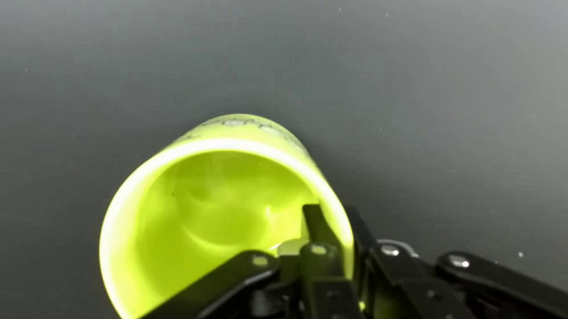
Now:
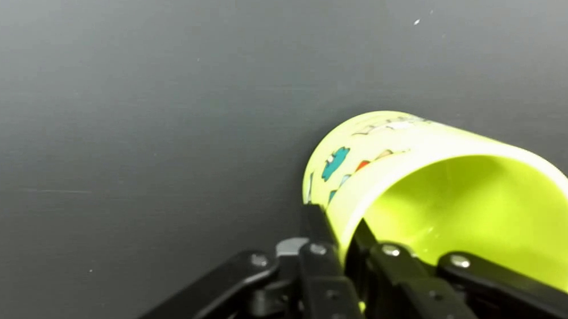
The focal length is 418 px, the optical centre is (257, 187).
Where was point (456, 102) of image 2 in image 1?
hidden
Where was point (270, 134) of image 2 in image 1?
hidden
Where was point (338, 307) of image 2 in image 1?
on the gripper
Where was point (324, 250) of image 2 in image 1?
on the gripper
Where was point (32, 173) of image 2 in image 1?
out of view
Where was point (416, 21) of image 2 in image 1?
hidden
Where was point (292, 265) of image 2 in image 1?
on the gripper
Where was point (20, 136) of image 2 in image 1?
out of view
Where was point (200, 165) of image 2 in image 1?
hidden
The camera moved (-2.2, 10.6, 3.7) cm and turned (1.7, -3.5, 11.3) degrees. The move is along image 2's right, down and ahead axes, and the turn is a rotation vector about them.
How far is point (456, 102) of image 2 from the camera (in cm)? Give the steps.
In image 1: hidden, so can't triangulate
Depth by eye ≈ 22.7 cm
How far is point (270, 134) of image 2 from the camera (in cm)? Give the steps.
In image 1: hidden, so can't triangulate
Depth by eye ≈ 23.8 cm
